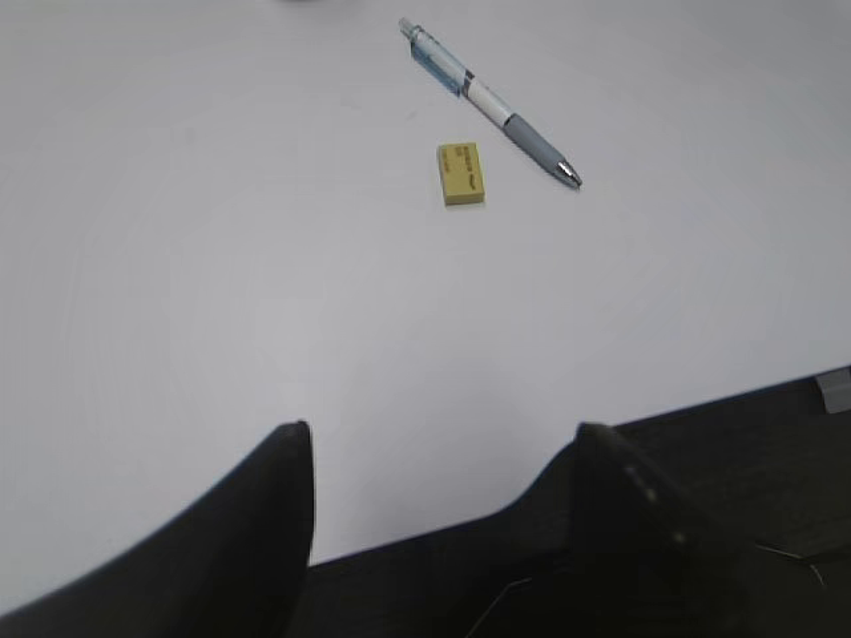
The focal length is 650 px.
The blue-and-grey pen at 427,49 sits 31.8 cm from the gripper's fingertips.
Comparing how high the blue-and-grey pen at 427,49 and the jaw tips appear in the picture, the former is higher.
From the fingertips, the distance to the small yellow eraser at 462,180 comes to 25.0 cm.
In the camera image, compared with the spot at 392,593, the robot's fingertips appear higher.
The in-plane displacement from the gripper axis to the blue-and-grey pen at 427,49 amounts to 0.3 cm to the left and 6.9 cm up.
